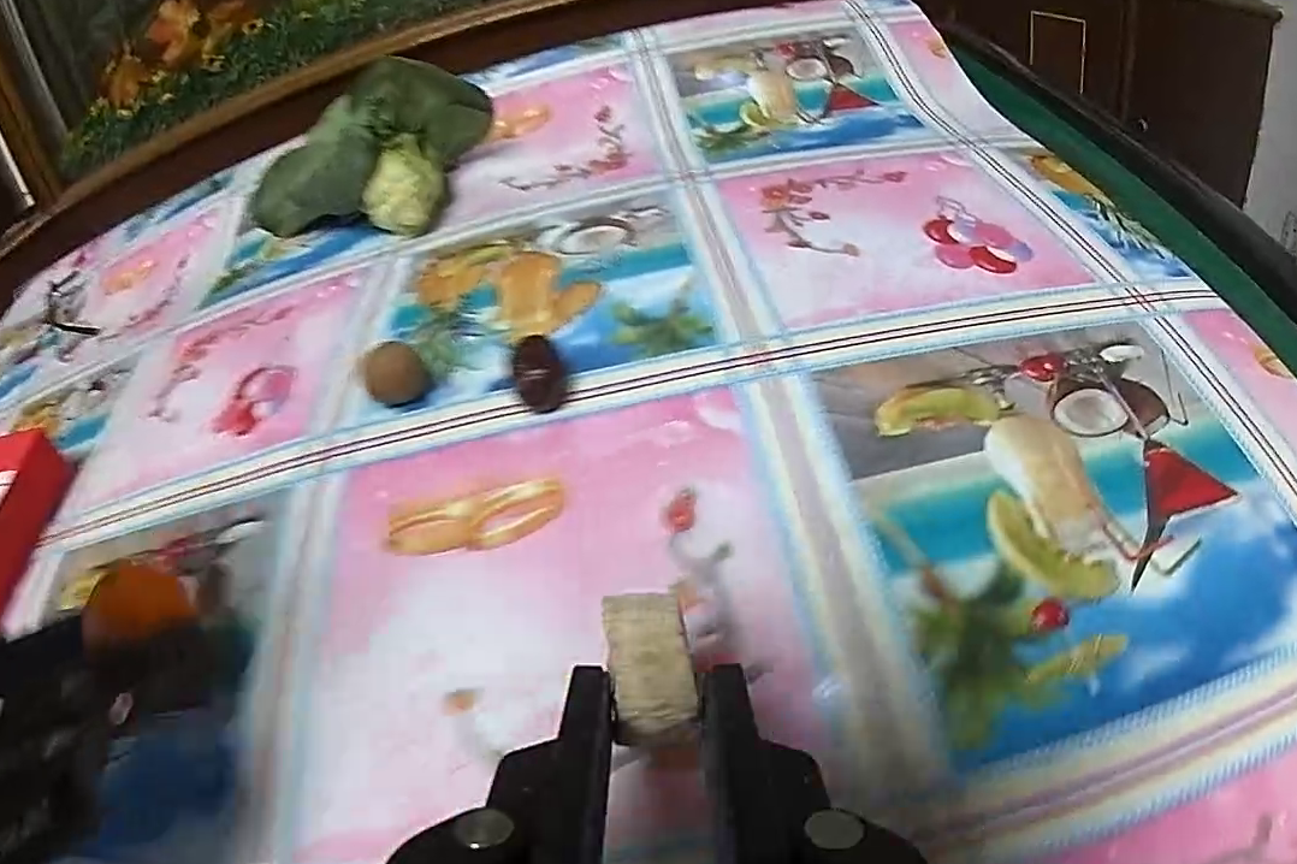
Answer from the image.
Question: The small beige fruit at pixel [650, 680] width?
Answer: 1.4 centimetres

